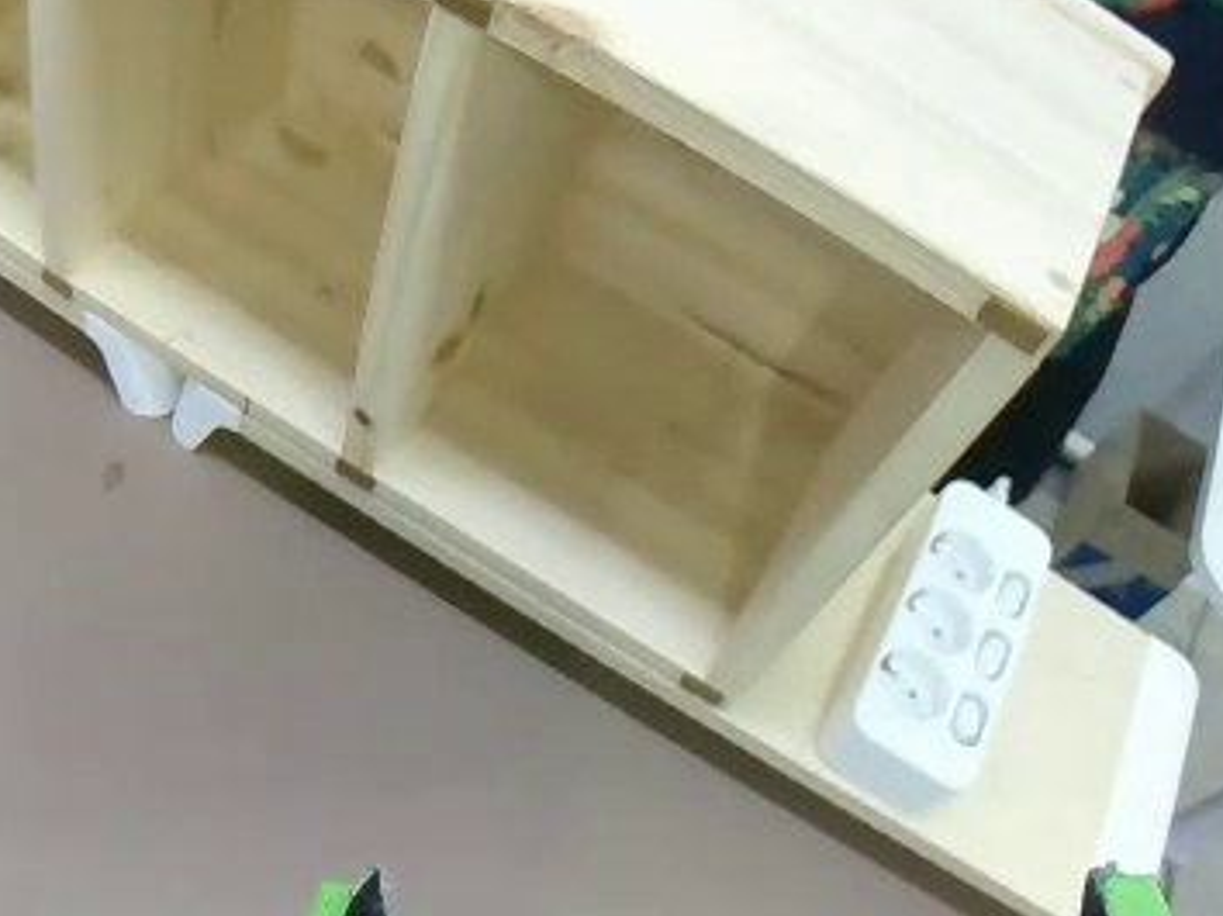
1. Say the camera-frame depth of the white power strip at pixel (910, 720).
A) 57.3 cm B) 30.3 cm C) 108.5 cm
A
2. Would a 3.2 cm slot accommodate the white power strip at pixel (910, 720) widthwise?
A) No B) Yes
A
